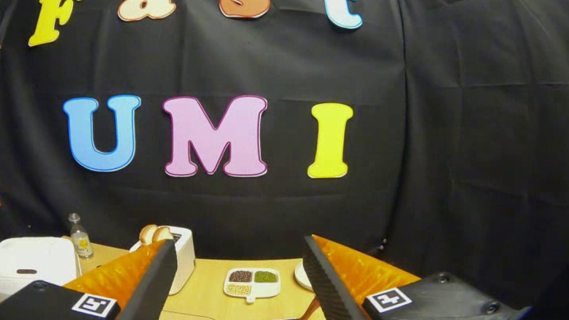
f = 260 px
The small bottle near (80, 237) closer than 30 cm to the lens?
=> No.
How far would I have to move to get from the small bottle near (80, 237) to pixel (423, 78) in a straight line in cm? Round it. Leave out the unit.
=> 142
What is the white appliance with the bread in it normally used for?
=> Toasting bread
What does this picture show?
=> It shows a gripper's view of a tabletop with kitchen items on it, in front of a black curtain with colorful letters.
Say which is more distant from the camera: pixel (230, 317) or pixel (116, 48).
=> pixel (116, 48)
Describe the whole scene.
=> A light wooden table stands in front of a black cloth backdrop decorated with large colorful letters. On the table are several things, including a toaster with bread in it, a small clear bottle and a white divided tray. The two fingers of a gripper, with orange parts and black-and-white markers, reach in from the bottom.
